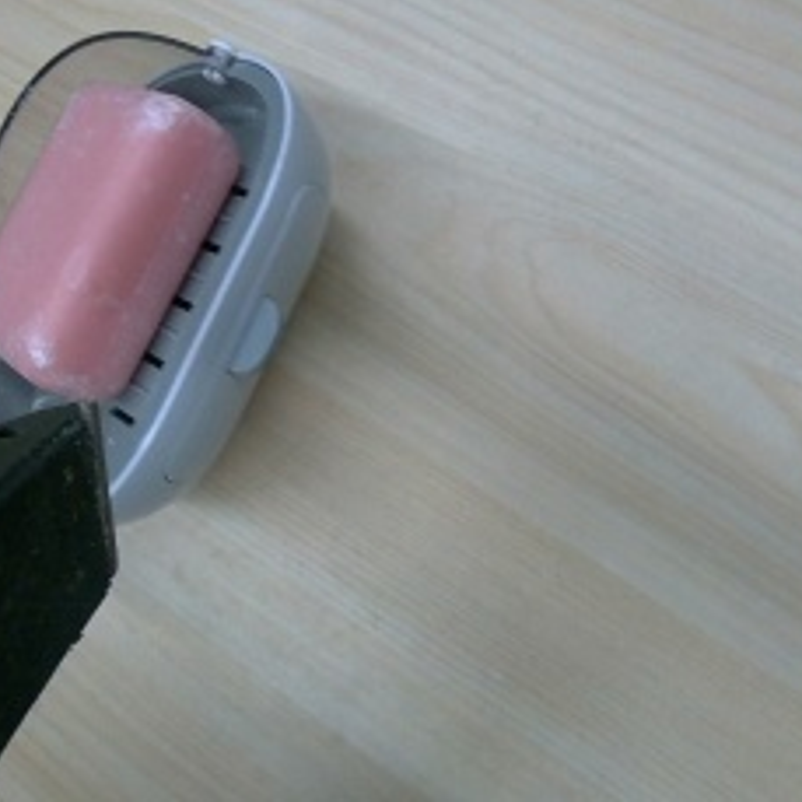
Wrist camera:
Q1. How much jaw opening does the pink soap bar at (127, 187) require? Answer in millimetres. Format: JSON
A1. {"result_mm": 47}

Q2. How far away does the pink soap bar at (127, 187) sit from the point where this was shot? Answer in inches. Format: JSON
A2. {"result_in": 7.1}

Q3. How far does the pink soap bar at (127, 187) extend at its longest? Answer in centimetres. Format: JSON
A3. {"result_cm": 7.6}

